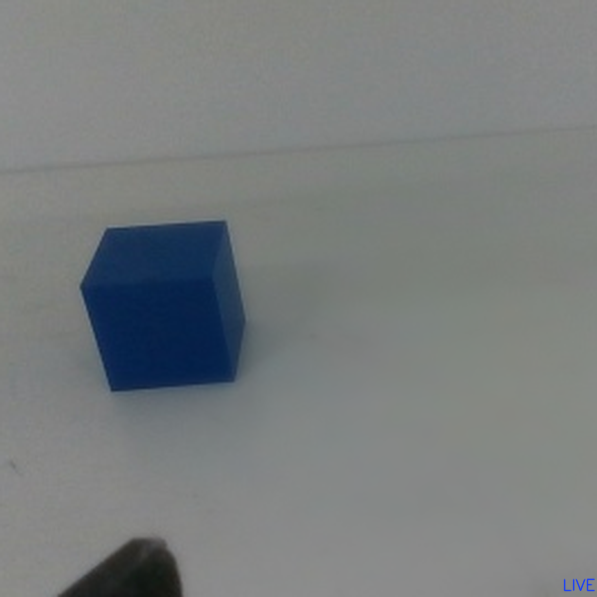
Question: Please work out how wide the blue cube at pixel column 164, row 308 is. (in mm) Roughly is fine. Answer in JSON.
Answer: {"value_mm": 64}

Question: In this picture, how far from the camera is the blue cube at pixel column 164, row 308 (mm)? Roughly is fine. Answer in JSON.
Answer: {"value_mm": 393}

